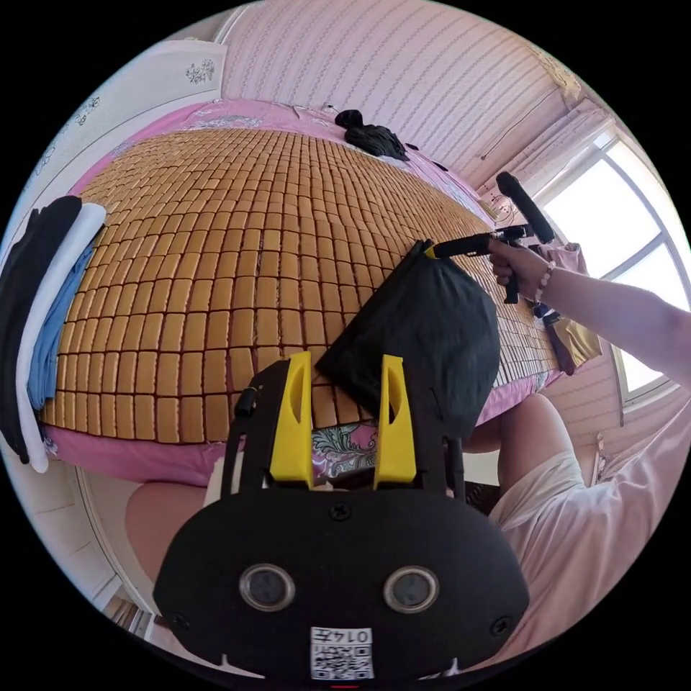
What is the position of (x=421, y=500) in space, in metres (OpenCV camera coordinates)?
(0.021, 0.042, 0.047)

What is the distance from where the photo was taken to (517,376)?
337 millimetres

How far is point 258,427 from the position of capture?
0.240 feet

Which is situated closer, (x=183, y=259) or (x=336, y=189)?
(x=183, y=259)

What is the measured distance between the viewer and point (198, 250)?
0.17 meters

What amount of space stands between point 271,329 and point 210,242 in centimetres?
13.2

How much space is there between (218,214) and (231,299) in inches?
5.52

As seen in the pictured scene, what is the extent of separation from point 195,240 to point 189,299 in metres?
0.08

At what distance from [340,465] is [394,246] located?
0.31 meters

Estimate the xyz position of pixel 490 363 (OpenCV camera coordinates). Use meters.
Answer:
(0.230, 0.015, 0.280)

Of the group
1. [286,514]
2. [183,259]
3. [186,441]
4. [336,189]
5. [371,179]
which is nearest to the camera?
[286,514]

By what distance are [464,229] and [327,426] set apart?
708 mm

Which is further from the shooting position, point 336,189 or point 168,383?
point 336,189

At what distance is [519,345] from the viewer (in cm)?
39.6

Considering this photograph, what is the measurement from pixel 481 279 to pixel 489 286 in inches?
1.51

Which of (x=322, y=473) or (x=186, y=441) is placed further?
(x=322, y=473)

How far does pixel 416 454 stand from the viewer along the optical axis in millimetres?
66

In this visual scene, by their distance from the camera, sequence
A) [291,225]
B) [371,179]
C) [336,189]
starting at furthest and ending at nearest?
[371,179], [336,189], [291,225]

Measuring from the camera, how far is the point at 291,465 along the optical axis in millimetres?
62

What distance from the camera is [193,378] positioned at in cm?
13.5

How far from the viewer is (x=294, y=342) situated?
0.18 m

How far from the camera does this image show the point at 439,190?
63.1 cm

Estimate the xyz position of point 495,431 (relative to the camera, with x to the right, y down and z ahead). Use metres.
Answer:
(0.369, 0.193, 0.404)
